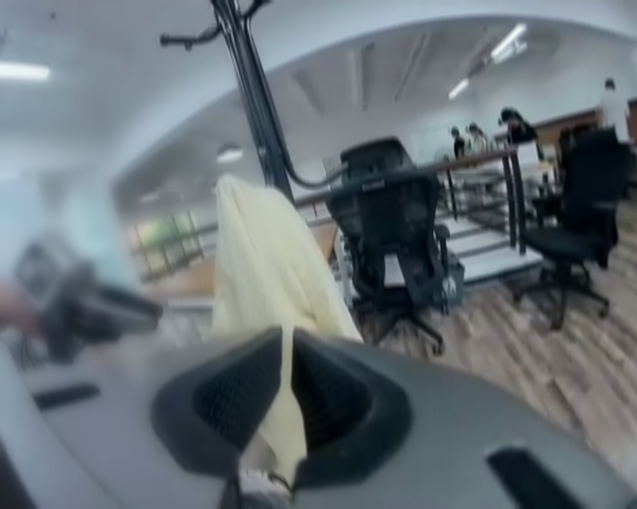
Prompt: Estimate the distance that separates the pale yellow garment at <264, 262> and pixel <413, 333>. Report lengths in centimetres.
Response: around 140 centimetres

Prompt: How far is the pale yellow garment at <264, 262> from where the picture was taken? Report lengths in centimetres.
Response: around 21 centimetres

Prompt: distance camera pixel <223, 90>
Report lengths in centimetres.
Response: around 141 centimetres

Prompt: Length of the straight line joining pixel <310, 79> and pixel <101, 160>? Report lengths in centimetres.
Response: around 452 centimetres

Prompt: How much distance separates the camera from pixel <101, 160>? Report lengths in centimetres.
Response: around 187 centimetres

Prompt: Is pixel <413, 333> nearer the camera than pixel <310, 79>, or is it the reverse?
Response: pixel <413, 333>

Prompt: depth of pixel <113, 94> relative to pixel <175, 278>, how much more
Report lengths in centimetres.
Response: around 38 centimetres

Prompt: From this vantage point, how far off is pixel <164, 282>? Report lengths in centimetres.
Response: around 103 centimetres

